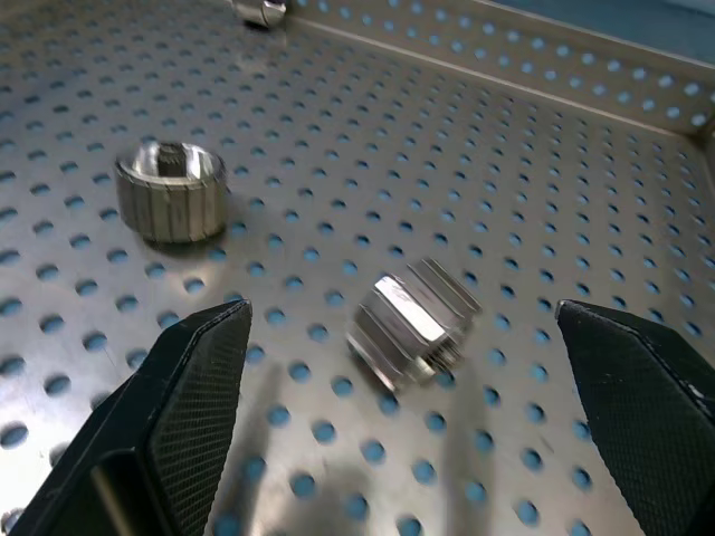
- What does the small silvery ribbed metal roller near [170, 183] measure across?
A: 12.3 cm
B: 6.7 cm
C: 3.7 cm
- C: 3.7 cm
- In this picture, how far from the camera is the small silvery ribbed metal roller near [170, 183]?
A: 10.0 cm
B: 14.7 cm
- B: 14.7 cm
